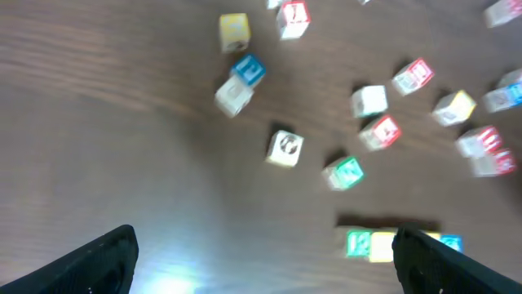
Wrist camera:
Q1. What's the approach distance from the fingertips to the pale block located at (287, 142)? Reply in plain English.
A1. 7.7 inches or so.

Q2. What's the approach distance from the fingertips to the blue block located at (249, 69)? Reply in plain English.
A2. 9.3 inches or so.

Q3. What's the approach distance from the fingertips to the green block located at (357, 236)? Reply in plain English.
A3. 6.0 inches or so.

